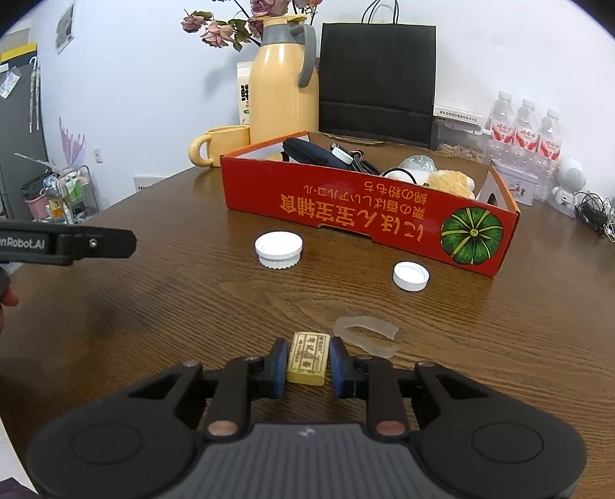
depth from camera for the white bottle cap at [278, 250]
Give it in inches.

about 9.5 in

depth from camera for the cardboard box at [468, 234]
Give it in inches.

about 9.0 in

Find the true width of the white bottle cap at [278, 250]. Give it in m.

about 0.039 m

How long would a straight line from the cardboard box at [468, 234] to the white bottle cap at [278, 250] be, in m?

about 0.171 m

